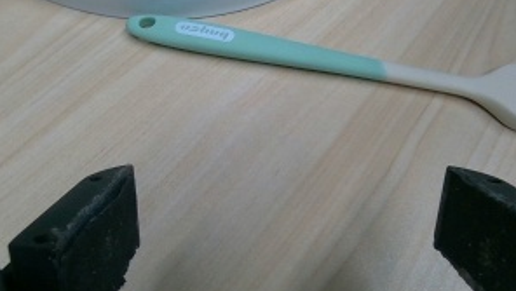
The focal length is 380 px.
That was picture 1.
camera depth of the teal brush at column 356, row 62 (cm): 15.8
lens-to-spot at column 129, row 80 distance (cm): 15.1
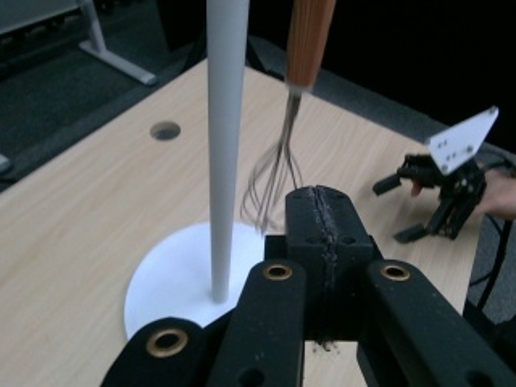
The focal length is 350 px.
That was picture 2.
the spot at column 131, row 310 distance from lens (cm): 39.6
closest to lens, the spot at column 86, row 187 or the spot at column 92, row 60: spot at column 86, row 187
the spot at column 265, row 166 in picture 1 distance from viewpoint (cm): 13.7
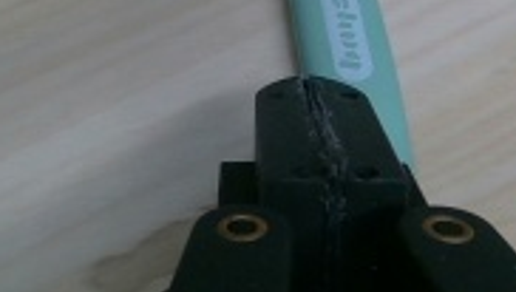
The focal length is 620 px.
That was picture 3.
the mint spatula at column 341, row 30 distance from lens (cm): 10.7
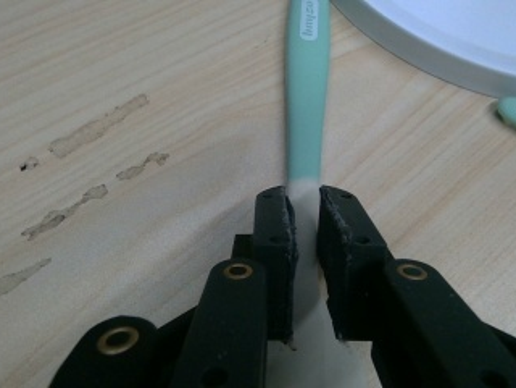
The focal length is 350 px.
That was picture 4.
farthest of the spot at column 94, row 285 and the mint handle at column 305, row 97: mint handle at column 305, row 97
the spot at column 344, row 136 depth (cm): 12.9
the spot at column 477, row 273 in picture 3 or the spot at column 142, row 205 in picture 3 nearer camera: spot at column 477, row 273 in picture 3
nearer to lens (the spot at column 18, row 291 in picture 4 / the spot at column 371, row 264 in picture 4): spot at column 371, row 264 in picture 4
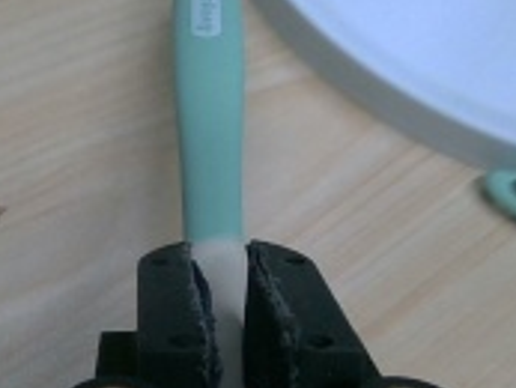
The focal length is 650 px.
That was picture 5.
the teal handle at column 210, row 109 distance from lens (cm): 12.7
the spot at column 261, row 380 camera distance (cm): 8.7
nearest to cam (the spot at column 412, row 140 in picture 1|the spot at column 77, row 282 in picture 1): spot at column 77, row 282 in picture 1
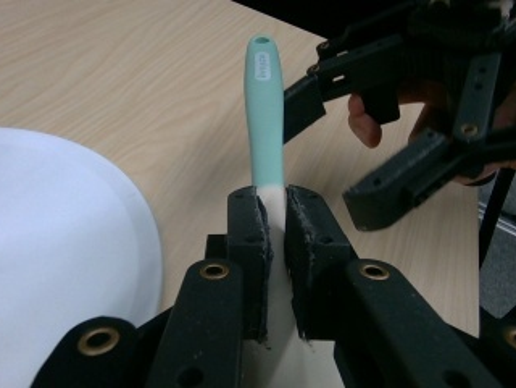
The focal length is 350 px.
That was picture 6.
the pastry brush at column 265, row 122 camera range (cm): 12.3
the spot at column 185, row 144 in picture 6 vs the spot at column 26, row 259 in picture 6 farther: spot at column 185, row 144 in picture 6
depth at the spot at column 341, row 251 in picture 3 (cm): 8.0
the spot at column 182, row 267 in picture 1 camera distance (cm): 11.6
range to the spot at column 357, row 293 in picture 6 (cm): 6.6
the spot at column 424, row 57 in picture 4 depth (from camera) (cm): 13.7
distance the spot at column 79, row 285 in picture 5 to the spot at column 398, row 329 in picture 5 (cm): 7.6
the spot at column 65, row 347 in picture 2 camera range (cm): 37.9
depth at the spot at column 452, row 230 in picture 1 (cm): 8.6
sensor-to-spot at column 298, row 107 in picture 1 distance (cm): 15.1
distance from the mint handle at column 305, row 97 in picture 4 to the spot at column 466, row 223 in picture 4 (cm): 7.2
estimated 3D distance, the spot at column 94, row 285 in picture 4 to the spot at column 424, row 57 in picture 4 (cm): 14.6
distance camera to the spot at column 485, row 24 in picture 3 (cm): 12.7
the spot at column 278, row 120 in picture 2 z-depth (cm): 63.6
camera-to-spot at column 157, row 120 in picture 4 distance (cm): 13.2
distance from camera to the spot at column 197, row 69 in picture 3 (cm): 12.0
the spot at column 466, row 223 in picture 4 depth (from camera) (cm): 11.5
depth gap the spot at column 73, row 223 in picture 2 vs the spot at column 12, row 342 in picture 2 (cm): 9.5
